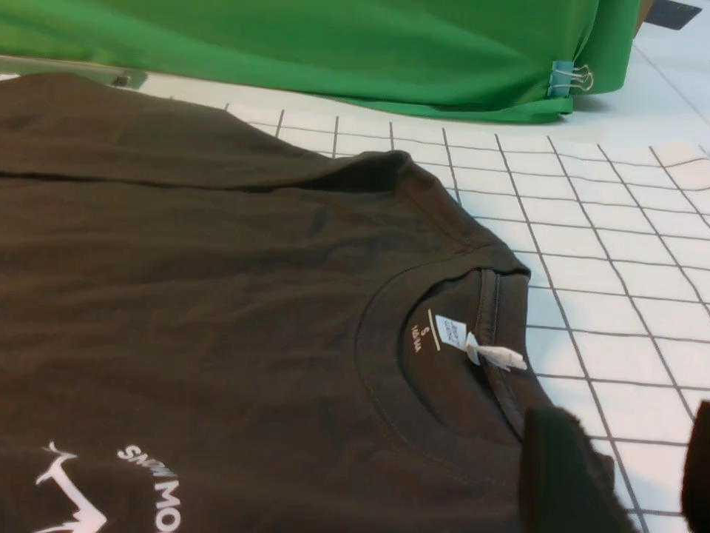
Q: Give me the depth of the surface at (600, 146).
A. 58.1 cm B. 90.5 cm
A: A. 58.1 cm
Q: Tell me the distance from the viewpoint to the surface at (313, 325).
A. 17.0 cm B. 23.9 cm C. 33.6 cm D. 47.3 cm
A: C. 33.6 cm
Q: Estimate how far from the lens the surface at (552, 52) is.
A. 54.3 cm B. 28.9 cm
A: A. 54.3 cm
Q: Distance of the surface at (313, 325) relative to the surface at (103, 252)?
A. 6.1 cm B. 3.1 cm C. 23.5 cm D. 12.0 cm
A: D. 12.0 cm
